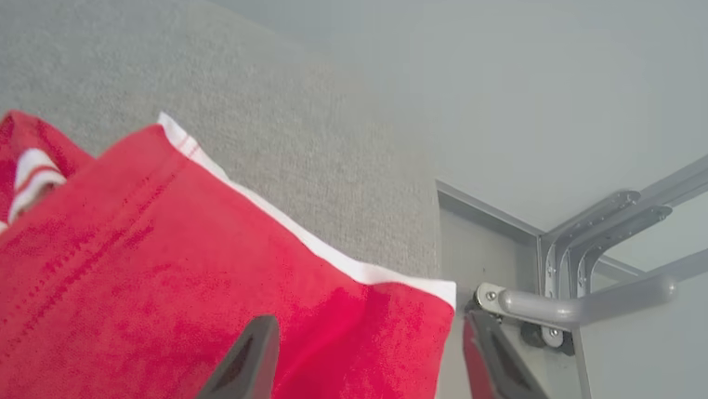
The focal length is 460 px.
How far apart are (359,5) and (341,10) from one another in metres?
0.021

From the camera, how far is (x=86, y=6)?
25.2cm

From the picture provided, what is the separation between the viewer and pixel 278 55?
1.015 ft

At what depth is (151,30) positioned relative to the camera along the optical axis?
26.5 cm

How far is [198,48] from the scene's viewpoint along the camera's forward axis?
274 millimetres

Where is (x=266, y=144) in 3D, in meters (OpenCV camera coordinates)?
(-0.050, -0.030, 0.261)

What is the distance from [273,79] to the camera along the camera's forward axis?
0.293 metres

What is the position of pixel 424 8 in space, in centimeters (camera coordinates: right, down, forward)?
(7.4, -20.1, 50.5)

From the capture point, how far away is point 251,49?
29.8cm

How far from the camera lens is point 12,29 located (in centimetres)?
22.2

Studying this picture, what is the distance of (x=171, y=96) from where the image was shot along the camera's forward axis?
0.246 meters

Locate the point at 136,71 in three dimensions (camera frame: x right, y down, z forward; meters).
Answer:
(-0.113, -0.066, 0.243)

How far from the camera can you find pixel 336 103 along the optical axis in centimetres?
31.2
